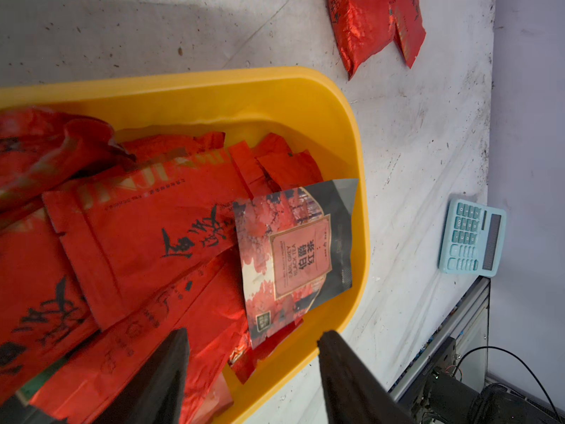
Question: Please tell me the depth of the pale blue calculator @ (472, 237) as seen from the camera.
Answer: About 46 centimeters.

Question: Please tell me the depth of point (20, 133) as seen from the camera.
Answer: About 6 centimeters.

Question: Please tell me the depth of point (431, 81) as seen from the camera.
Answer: About 35 centimeters.

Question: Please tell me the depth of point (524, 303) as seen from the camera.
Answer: About 60 centimeters.

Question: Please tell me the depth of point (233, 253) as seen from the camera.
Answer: About 14 centimeters.

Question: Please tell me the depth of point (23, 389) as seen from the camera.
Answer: About 8 centimeters.

